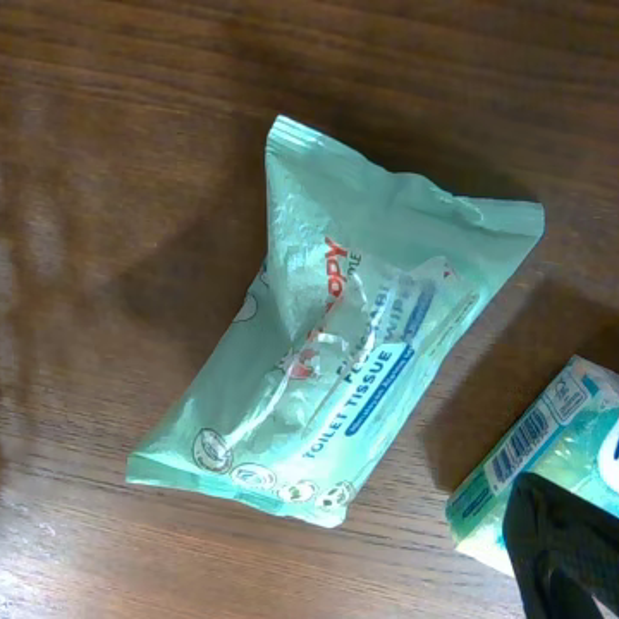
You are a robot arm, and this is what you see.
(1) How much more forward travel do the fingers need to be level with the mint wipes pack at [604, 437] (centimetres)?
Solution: Approximately 5.7cm.
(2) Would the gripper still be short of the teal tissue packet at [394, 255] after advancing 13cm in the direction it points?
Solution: No.
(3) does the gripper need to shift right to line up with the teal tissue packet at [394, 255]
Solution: Yes.
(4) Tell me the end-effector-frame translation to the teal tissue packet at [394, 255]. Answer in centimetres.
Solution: 4.2cm to the right, then 2.1cm up, then 6.6cm forward.
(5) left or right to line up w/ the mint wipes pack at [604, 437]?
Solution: Right!
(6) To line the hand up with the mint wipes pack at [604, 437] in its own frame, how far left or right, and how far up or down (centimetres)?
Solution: 10.8cm to the right, then 3.1cm down.
